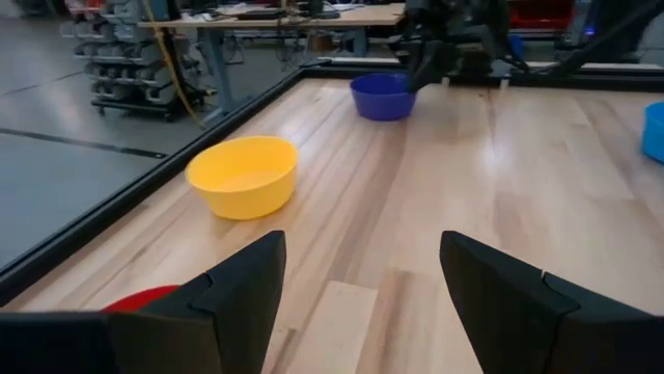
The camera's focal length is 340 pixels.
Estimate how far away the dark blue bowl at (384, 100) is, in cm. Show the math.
Physical size ≈ 10.1 cm
Edge pixels: (353, 97), (415, 97)
Size in the image = 415 - 353 = 62 px
Distance from the camera = focal length × physical size / size in the image = 340 × 10.1 / 62 = 55.4 cm
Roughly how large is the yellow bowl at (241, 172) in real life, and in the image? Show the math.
Physical size ≈ 10.8 cm
Edge pixels: (192, 185), (295, 172)
Size in the image = √((295 - 192)² + (185 - 172)²) = 104 px
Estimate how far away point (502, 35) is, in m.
0.62
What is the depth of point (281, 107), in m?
0.66
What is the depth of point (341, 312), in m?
0.26
